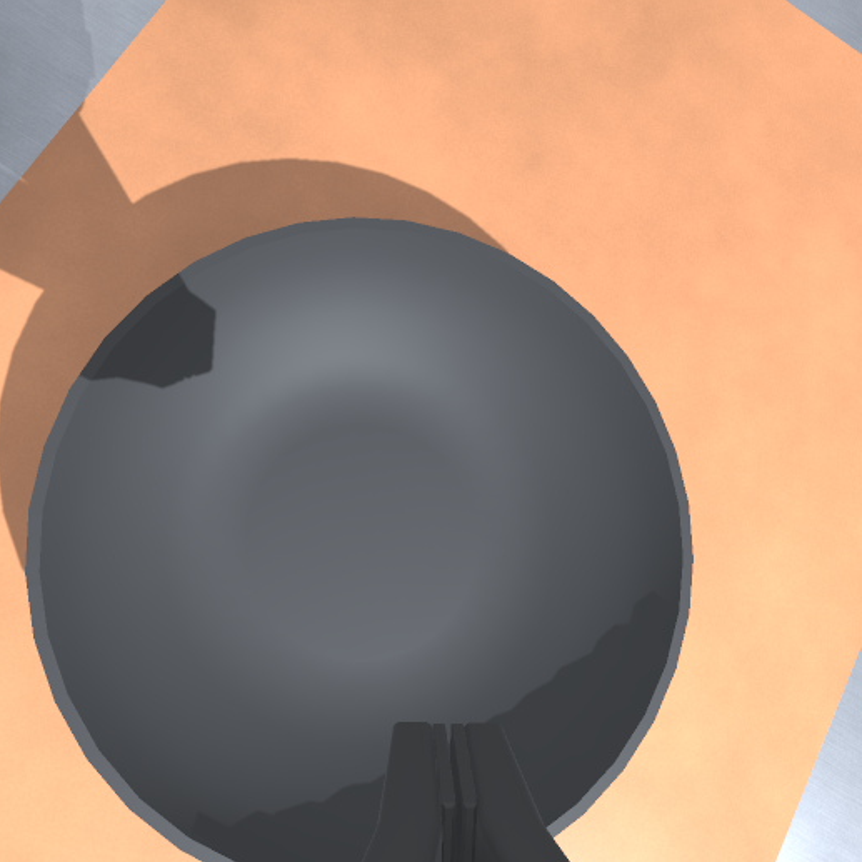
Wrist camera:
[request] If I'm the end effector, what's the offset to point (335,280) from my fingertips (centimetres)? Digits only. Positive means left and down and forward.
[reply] [2.1, -6.5, 12.7]
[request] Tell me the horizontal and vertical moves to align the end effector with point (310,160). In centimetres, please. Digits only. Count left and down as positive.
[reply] [3.1, -10.1]
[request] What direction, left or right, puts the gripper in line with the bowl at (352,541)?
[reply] left
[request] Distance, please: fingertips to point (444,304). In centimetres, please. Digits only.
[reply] 14.6
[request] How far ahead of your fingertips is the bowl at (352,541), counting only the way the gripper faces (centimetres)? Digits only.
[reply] 12.0
